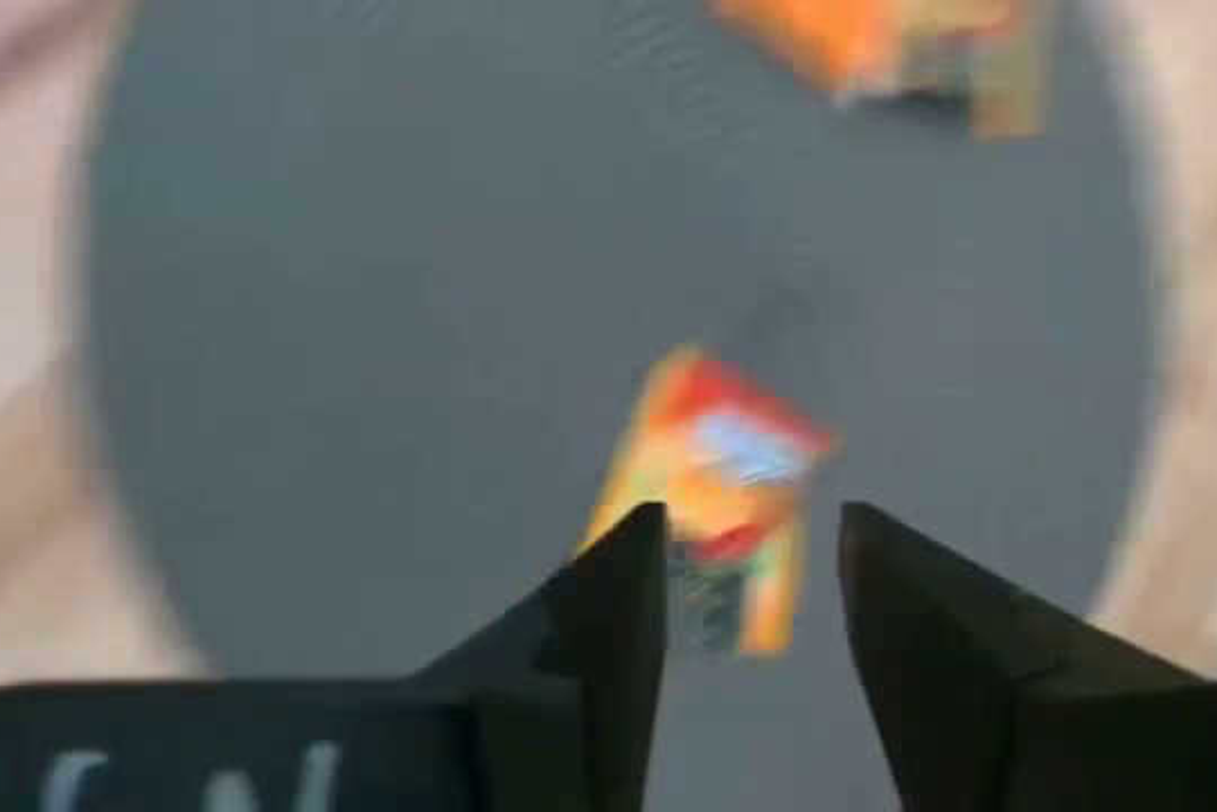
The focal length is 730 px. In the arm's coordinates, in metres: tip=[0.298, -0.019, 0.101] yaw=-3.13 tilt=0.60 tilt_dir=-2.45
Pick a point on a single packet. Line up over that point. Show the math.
Single packet: pixel (720, 488)
Spot straight below the gripper: (554, 486)
Gap right in the picture ≈ 0.047 m
Gap up in the picture ≈ -0.002 m
Picture right, in the arm's axes = (cos(yaw), sin(yaw)) = (cos(-3.13), sin(-3.13)) = (-1.000, -0.012)
Picture up, in the arm's axes = (-sin(yaw), cos(yaw)) = (0.012, -1.000)
Move = gap right × picture right + gap up × picture up = 0.047 × (-1.000, -0.012) + (-0.002) × (0.012, -1.000) = (-0.047, 0.001) m
New position = tip + move = (0.298, -0.019) + (-0.047, 0.001) = (0.251, -0.018) m
Distance to move = √((-0.047)² + 0.001²) = 0.047 m
Lined up to begin with (within 0.02 m)? 0.047 ≥ 0.02, so no
